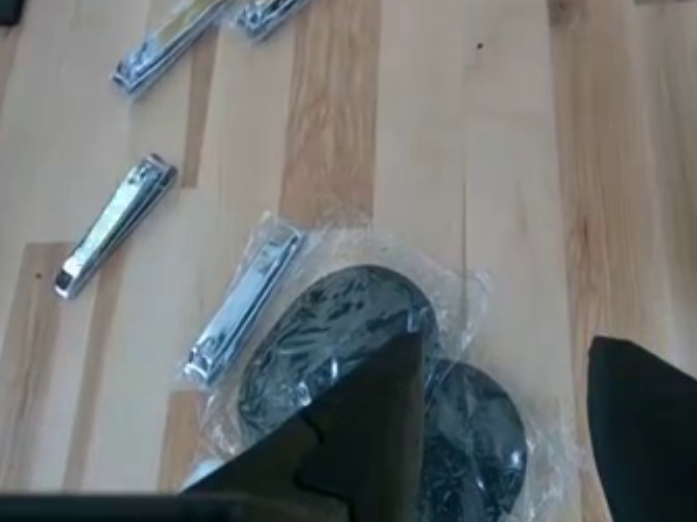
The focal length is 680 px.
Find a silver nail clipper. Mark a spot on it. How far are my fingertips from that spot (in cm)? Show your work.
Where the fingertips would meet: at (508, 358), depth ≈ 10.9 cm
Silver nail clipper: at (152, 175), depth ≈ 32.9 cm
Ahead = object depth − fingertip depth = 32.9 − 10.9 = 22.0 cm
Right of the fingertips ≈ -15.2 cm
Down from the fingertips ≈ -5.1 cm
Total distance = √(ahead² + right² + down²) = √(22.0² + (-15.2)² + (-5.1)²) = 27.2 cm
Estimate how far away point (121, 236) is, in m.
0.33
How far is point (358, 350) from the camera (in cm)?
28.1
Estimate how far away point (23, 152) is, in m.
0.36
